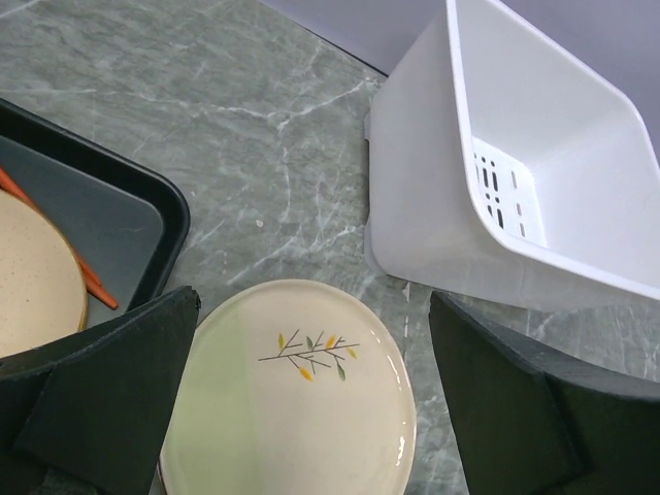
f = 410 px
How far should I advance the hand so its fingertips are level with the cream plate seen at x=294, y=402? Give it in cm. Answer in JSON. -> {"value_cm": 2.5}
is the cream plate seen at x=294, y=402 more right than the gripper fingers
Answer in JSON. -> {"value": false}
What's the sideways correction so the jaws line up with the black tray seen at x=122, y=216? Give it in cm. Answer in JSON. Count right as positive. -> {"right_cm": -15.7}
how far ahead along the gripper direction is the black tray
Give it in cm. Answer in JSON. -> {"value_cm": 13.7}
